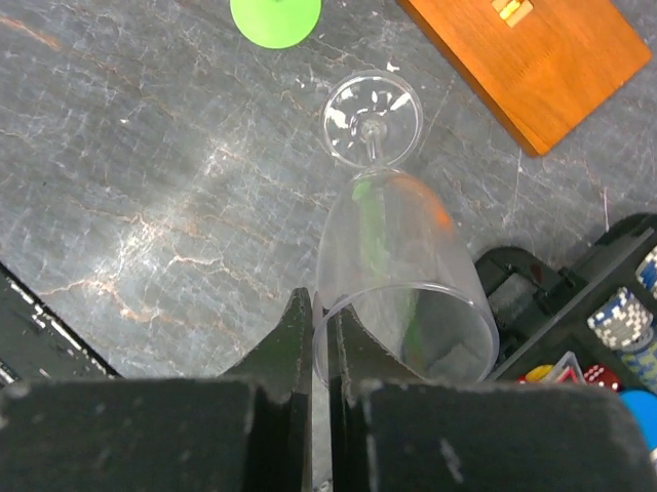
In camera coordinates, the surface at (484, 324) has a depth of 13.1 cm.
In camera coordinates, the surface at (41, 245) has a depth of 37.5 cm.
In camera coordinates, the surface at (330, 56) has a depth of 36.9 cm.
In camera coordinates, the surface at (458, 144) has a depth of 37.5 cm.
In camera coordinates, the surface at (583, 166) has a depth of 37.8 cm.
